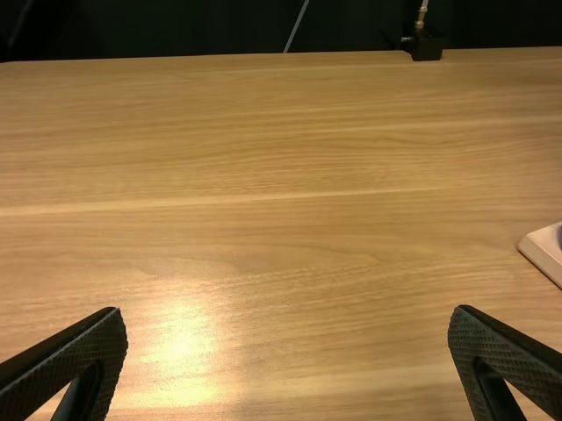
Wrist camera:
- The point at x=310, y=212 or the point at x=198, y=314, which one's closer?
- The point at x=198, y=314 is in front.
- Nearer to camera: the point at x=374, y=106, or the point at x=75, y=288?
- It's the point at x=75, y=288.
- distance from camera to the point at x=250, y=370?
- 7.9 in.
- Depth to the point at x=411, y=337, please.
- 8.5 in.
